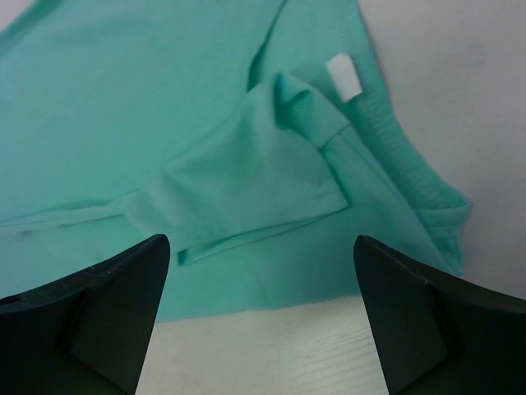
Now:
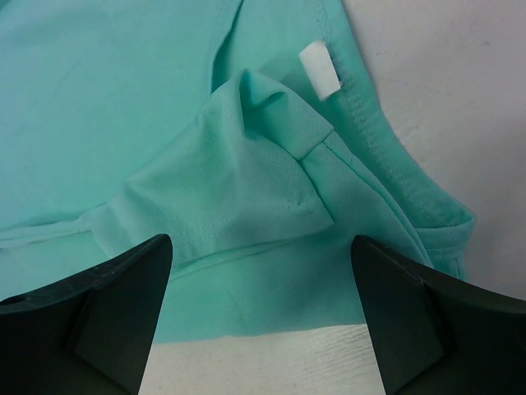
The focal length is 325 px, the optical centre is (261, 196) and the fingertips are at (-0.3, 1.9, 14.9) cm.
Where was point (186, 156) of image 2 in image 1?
[221, 145]
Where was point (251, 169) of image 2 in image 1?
[279, 157]
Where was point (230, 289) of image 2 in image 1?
[255, 266]
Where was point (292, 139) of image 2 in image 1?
[315, 131]
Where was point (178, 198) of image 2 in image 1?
[214, 182]
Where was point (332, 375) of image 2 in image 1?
[343, 345]
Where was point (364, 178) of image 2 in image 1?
[373, 168]
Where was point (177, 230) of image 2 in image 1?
[208, 212]
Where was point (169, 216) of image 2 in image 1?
[202, 199]
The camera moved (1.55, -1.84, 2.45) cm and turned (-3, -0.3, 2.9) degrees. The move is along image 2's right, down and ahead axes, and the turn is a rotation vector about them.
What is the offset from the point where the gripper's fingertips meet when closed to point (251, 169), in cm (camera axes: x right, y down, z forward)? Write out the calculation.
In image 1: (279, 157)
Lens distortion: small
Corrected for the turn = (279, 157) rotated by (3, 0.3, -2.9) degrees = (278, 139)
Shift in y = 139 - 169 = -30 px
Pixels from centre = 139 - 196 = -57 px
Depth = (focal length × move down - pixels from centre × move ahead) / shift = (325 × (-1.84) - (-57) × 2.45) / (-30) = (-598 - (-139.65)) / (-30) = -458.35 / (-30) = 15.3 cm
Right of the camera = (x - centre x) × depth / focal length = (251 - 261) × 15.3 / 325 = -0.5 cm
Down from the camera = (y - centre y) × depth / focal length = (169 - 196) × 15.3 / 325 = -1.3 cm
Offset = (right, down, depth) - fingertips = (-0.5, -1.3, 15.3) - (-0.3, 1.9, 14.9) = (-0.2, -3.2, 0.4) cm
Between the fingers? no
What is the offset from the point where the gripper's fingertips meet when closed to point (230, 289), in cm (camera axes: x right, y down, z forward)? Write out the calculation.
In image 1: (255, 266)
Lens distortion: small
Corrected for the turn = (255, 266) rotated by (3, 0.3, -2.9) degrees = (260, 249)
Shift in y = 249 - 289 = -40 px
Pixels from centre = 249 - 196 = 53 px
Depth = (focal length × move down - pixels from centre × move ahead) / shift = (325 × (-1.84) - 53 × 2.45) / (-40) = (-598 - 129.85) / (-40) = -727.85 / (-40) = 18.2 cm
Right of the camera = (x - centre x) × depth / focal length = (230 - 261) × 18.2 / 325 = -1.7 cm
Down from the camera = (y - centre y) × depth / focal length = (289 - 196) × 18.2 / 325 = 5.2 cm
Offset = (right, down, depth) - fingertips = (-1.7, 5.2, 18.2) - (-0.3, 1.9, 14.9) = (-1.4, 3.3, 3.3) cm
Between the fingers? no
